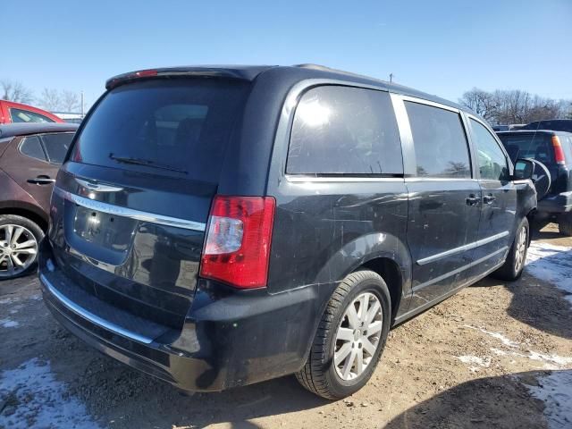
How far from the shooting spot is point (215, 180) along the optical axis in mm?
1936

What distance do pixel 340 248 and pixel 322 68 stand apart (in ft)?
3.40

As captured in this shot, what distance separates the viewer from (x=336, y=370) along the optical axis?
248 cm

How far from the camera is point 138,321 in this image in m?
2.08

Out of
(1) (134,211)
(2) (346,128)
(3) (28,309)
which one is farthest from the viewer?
(3) (28,309)

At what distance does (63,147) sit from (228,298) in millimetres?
3715

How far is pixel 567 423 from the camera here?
2.50 meters

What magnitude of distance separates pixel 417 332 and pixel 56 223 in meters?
2.81

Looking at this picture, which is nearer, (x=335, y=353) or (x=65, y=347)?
(x=335, y=353)

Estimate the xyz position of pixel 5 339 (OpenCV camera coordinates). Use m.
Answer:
(-2.01, 0.89, 3.15)

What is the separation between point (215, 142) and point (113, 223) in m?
0.67

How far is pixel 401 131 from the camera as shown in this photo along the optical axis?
284 cm

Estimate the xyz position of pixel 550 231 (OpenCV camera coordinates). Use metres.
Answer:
(4.99, 0.33, 8.28)

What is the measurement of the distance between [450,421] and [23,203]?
412 cm

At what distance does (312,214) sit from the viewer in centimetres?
213

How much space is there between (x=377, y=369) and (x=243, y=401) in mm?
981

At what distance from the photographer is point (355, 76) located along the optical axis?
8.72ft

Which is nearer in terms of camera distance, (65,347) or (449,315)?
(65,347)

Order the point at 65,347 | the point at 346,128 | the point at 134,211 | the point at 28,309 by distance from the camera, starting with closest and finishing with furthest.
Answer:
the point at 134,211, the point at 346,128, the point at 65,347, the point at 28,309

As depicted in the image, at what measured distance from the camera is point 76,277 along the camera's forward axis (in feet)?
7.97

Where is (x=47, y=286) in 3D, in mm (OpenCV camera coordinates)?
(-1368, 413, 2527)

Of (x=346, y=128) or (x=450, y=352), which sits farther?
(x=450, y=352)

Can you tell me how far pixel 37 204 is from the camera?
171 inches
